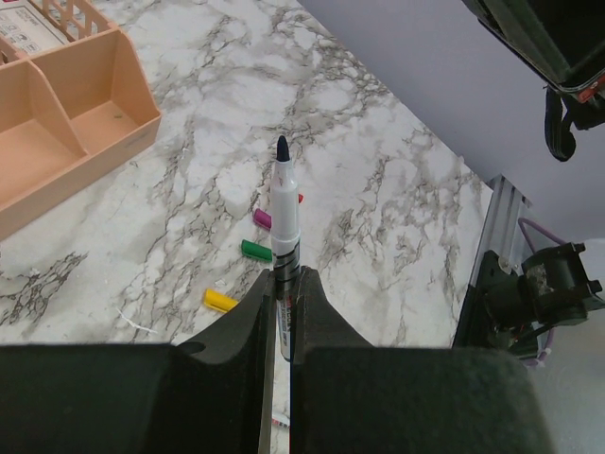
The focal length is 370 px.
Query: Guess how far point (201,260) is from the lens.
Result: 354 millimeters
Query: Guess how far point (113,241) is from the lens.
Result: 322 millimeters
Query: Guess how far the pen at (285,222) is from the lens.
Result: 114 millimeters
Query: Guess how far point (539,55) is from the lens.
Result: 103 millimeters
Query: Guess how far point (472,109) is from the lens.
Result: 663 millimeters
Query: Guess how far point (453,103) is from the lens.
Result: 670 millimeters
